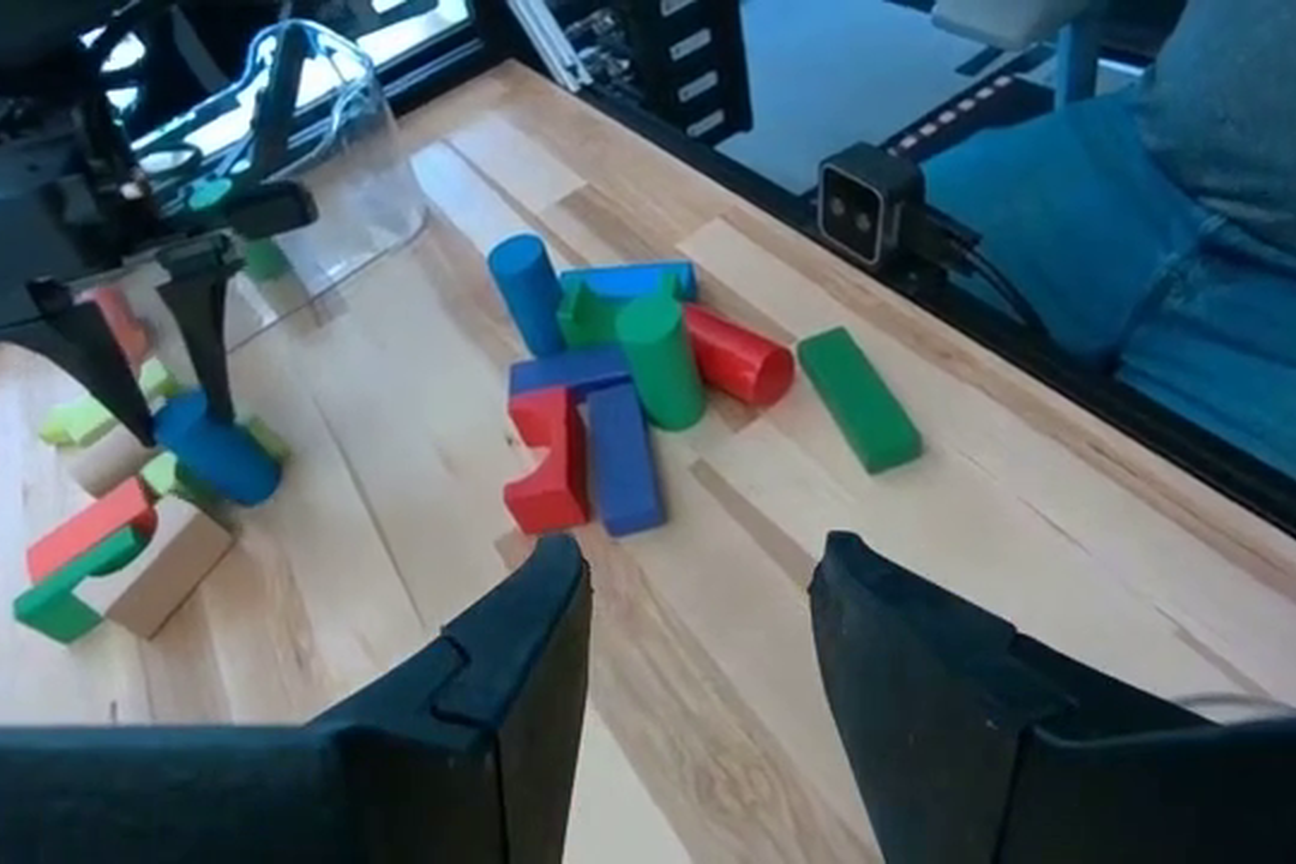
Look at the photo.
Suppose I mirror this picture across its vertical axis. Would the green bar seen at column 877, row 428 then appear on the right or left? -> left
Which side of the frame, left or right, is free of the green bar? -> left
